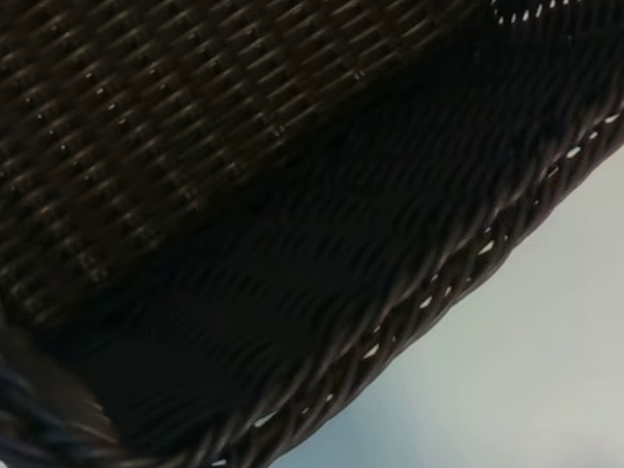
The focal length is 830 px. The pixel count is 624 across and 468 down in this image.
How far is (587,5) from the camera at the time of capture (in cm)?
31.6

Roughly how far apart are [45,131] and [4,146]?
0.53 inches

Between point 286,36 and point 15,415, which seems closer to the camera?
point 15,415

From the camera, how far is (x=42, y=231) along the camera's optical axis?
25.0 cm

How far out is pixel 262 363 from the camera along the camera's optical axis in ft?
0.68

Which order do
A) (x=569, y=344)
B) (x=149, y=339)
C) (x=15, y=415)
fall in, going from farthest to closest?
(x=569, y=344)
(x=149, y=339)
(x=15, y=415)

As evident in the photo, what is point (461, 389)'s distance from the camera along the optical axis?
1.056 feet

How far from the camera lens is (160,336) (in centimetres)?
24.4

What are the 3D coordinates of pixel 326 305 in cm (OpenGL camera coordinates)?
(0.4, -1.9, -22.2)

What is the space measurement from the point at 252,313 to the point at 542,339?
0.524 ft

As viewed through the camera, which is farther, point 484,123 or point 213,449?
point 484,123

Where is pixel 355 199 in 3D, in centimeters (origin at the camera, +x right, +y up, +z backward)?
(1.4, 1.1, -26.7)

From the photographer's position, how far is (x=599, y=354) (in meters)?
0.36

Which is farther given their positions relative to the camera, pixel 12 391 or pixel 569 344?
pixel 569 344

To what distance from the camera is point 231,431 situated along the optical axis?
189 millimetres

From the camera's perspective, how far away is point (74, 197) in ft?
0.84

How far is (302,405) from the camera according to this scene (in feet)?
0.65

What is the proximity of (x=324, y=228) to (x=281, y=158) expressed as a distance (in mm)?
43

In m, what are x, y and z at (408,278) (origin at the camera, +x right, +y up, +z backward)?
(0.025, -0.012, -0.220)

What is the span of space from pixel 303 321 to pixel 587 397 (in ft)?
0.60

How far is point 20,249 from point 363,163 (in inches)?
4.54

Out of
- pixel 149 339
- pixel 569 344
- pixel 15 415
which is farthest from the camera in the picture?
pixel 569 344

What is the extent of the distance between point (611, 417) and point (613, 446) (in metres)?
0.01
